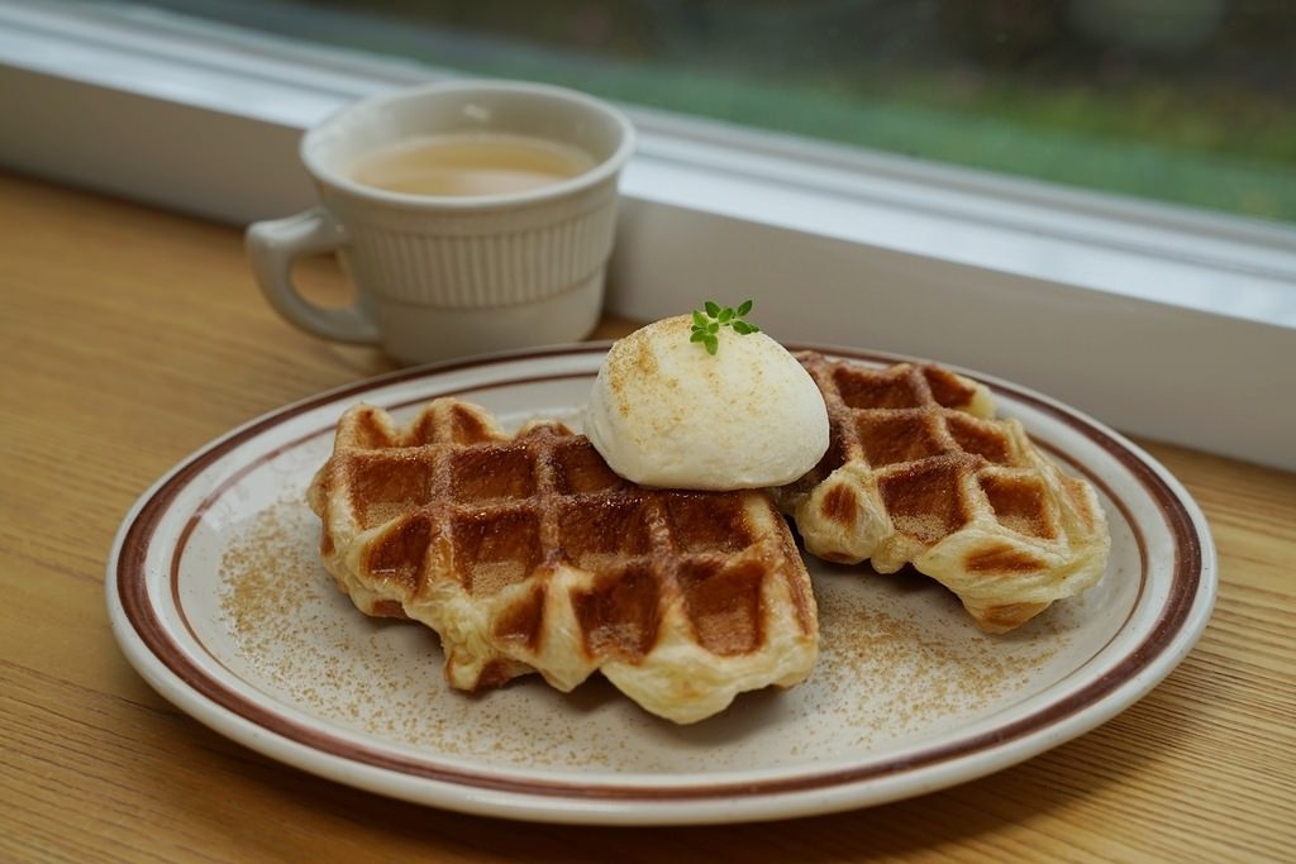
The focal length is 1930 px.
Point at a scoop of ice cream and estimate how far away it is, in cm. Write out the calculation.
Location: (704, 411)
Opposite edges: (590, 397), (825, 424)
Size in pixels = sqrt((825 - 590)^2 + (424 - 397)^2) = 237 px
Actual size: about 5.5 cm
Depth = focal length * actual size / size in pixels = 1930 * 5.5 / 237 = 44.8 cm
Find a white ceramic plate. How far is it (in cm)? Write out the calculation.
Location: (589, 741)
Opposite edges: (114, 616), (1180, 655)
Size in pixels = sqrt((1180 - 114)^2 + (655 - 616)^2) = 1067 px
Actual size: about 24.0 cm
Depth = focal length * actual size / size in pixels = 1930 * 24.0 / 1067 = 43.4 cm
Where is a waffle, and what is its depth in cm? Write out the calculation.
Location: (560, 562)
Opposite edges: (311, 485), (816, 644)
Size in pixels = sqrt((816 - 311)^2 + (644 - 485)^2) = 529 px
Actual size: about 12.2 cm
Depth = focal length * actual size / size in pixels = 1930 * 12.2 / 529 = 44.5 cm
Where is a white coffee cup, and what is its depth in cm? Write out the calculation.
Location: (452, 235)
Opposite edges: (255, 271), (615, 190)
Size in pixels = sqrt((615 - 255)^2 + (271 - 190)^2) = 369 px
Actual size: about 10.6 cm
Depth = focal length * actual size / size in pixels = 1930 * 10.6 / 369 = 55.4 cm
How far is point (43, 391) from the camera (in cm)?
57.0
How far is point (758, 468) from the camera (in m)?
0.447
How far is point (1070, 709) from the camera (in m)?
0.404
